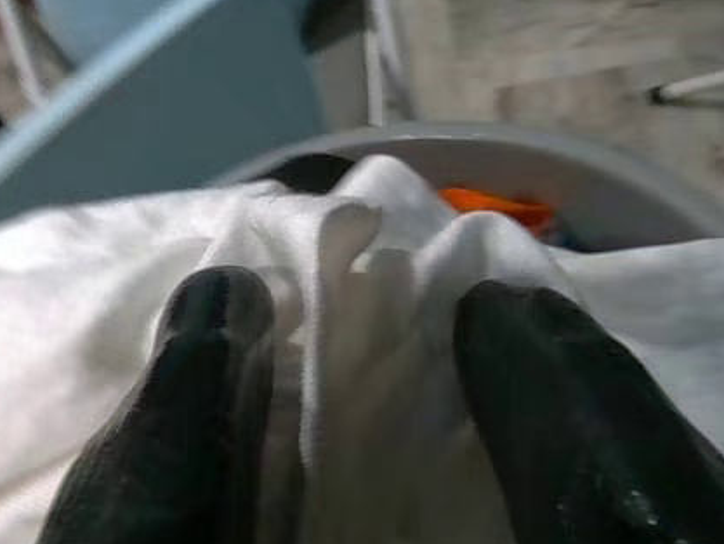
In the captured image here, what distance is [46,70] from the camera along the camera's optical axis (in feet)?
2.80

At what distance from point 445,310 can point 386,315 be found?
10mm

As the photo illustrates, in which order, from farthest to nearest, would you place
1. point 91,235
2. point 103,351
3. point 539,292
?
point 91,235 > point 103,351 > point 539,292

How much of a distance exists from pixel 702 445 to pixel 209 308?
0.174 feet

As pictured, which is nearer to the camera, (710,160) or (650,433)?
(650,433)

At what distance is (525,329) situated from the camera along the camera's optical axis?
83mm

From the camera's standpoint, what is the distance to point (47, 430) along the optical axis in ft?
0.34

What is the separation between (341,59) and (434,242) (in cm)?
67.9

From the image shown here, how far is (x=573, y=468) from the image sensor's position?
67mm

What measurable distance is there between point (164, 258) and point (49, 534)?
70mm

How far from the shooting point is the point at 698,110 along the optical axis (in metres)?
1.10

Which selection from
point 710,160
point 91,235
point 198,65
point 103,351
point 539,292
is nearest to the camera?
point 539,292

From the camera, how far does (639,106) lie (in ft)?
3.70

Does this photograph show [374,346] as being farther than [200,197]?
No

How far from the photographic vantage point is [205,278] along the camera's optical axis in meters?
0.09

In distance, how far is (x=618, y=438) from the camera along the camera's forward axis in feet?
0.21

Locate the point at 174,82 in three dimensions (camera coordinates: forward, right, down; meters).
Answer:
(0.387, -0.105, -0.105)

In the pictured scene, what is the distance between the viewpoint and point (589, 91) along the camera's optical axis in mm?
1173

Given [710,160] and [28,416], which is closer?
[28,416]

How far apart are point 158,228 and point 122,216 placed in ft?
0.05

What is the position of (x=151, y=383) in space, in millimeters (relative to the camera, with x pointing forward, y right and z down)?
(70, -21, 11)

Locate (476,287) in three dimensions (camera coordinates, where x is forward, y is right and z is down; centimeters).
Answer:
(9.6, 1.5, 0.2)
